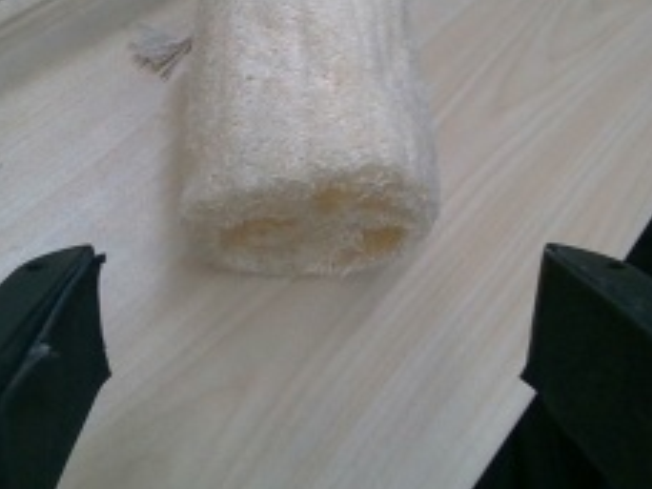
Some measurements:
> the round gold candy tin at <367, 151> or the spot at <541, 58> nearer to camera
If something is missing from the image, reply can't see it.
can't see it
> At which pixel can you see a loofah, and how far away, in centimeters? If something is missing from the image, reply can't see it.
<310, 101>, 13.7 cm
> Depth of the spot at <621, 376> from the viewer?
8.0 cm
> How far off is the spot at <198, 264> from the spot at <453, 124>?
11.0 cm
